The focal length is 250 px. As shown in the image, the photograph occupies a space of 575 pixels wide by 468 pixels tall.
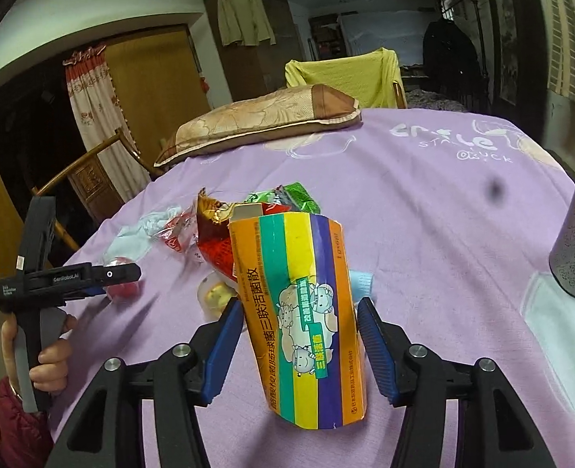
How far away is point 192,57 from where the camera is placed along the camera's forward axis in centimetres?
194.8

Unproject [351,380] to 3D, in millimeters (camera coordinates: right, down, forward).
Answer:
(29, 67, 96)

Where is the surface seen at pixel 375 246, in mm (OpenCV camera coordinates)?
(81, 12, 219)

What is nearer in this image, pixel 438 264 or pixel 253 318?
pixel 253 318

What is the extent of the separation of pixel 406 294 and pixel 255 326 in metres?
0.12

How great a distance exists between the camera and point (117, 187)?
60.42 inches

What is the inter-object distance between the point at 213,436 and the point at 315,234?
0.15 meters

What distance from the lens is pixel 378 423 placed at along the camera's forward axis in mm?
106

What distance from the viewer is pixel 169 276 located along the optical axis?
262 millimetres

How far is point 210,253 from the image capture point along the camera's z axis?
19.1 centimetres

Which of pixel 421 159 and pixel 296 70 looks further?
pixel 296 70

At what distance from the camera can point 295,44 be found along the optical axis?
247.2 centimetres

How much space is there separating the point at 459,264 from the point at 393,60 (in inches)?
44.90

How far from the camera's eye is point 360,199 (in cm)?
28.5

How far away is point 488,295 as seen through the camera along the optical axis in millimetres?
136

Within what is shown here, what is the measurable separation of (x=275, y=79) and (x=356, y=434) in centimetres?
264.1

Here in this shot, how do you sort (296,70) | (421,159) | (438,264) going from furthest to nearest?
(296,70) → (421,159) → (438,264)

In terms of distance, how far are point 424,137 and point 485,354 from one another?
0.41 metres

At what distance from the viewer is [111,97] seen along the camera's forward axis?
131.5 cm

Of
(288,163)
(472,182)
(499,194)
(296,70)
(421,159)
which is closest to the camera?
(499,194)

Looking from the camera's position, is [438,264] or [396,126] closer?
[438,264]

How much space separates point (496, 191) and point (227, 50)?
250.6 centimetres

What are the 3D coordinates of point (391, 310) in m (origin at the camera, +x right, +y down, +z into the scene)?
(0.076, 0.056, 0.165)
